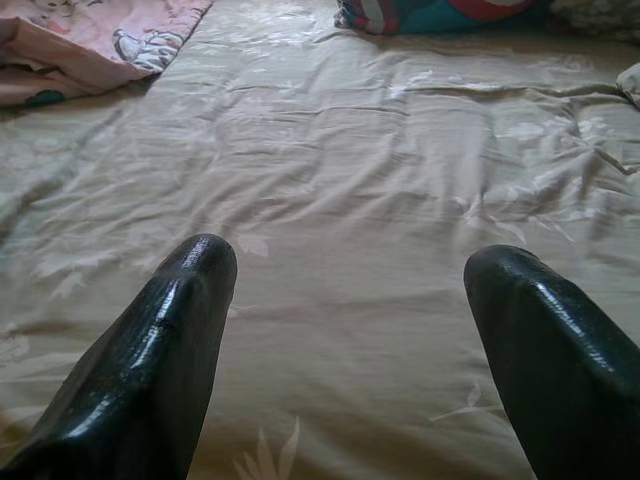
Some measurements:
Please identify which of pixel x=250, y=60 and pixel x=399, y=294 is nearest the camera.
pixel x=399, y=294
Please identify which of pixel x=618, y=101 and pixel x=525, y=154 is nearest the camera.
pixel x=525, y=154
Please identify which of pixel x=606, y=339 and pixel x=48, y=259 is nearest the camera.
pixel x=606, y=339
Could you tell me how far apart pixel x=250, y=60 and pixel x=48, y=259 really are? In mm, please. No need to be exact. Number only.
561
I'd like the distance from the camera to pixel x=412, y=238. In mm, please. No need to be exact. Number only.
429
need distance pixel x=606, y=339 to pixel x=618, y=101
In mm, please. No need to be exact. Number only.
839
